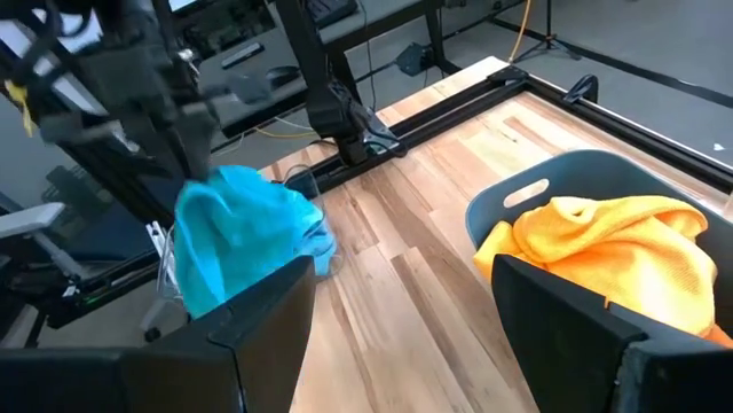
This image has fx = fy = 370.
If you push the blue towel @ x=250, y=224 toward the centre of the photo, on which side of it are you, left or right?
left
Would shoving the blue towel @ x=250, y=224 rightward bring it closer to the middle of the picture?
yes
